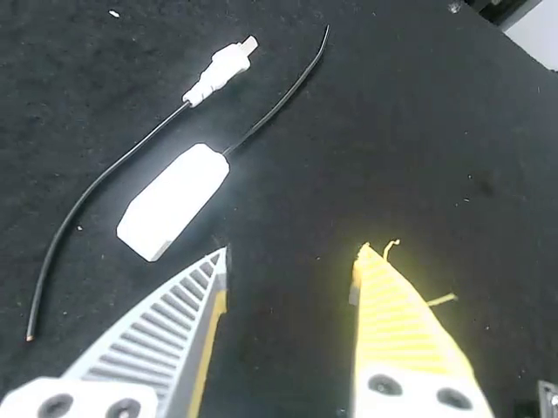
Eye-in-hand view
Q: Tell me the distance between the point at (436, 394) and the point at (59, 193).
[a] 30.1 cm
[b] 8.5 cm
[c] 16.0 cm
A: c
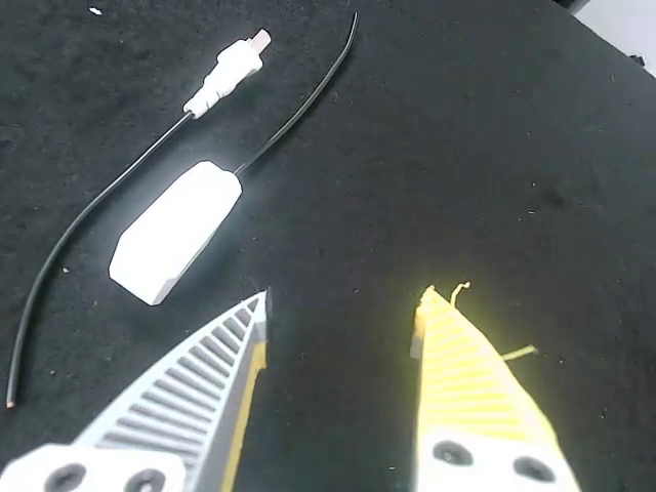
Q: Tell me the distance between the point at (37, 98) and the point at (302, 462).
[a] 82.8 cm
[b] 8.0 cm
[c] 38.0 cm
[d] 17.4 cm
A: d
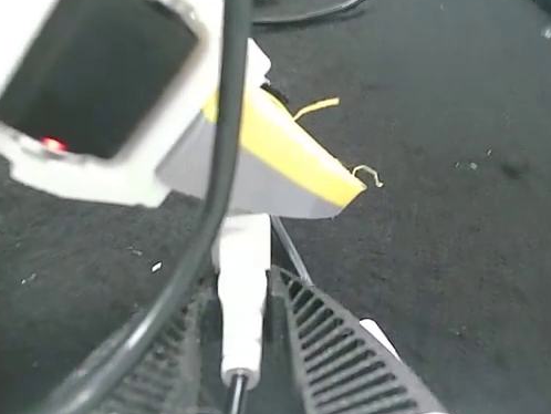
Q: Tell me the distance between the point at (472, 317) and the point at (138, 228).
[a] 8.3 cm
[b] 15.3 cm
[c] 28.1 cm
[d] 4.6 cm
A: b
